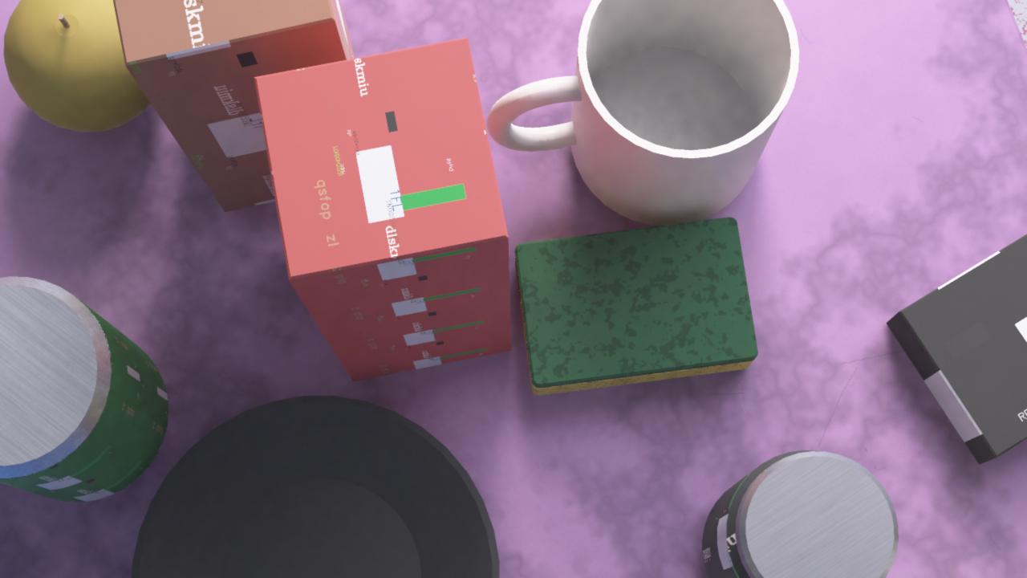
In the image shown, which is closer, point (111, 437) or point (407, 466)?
point (111, 437)

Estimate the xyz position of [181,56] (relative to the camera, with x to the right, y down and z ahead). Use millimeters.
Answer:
(-109, -76, 546)

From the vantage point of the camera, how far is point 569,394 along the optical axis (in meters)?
0.710

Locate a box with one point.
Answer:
(391, 207)

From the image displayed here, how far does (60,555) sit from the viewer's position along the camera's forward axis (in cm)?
69.6

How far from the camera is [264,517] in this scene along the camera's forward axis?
69.5cm

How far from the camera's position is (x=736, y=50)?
708 mm

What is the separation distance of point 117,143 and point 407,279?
24.3 cm

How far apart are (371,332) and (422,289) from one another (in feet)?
0.199

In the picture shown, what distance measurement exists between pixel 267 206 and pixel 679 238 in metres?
0.180

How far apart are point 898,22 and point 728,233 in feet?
0.442

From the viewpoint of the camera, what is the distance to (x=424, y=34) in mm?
744

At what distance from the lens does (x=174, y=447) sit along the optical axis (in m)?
0.706

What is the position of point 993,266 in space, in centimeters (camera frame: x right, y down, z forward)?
(19.9, -0.9, 69.3)

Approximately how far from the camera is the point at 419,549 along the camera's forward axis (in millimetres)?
692

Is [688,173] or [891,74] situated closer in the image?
[688,173]

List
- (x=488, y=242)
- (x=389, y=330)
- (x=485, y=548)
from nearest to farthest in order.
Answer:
(x=488, y=242), (x=389, y=330), (x=485, y=548)

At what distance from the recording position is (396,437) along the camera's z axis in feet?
2.257
